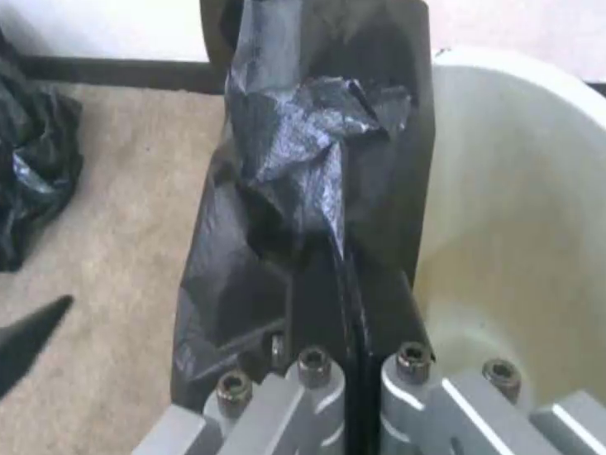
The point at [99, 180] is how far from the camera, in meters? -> 0.755
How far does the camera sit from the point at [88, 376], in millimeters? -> 600
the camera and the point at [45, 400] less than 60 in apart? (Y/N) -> Y.
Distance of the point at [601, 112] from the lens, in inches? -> 8.3
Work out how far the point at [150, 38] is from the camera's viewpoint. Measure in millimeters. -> 705
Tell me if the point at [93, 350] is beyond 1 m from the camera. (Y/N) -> N.
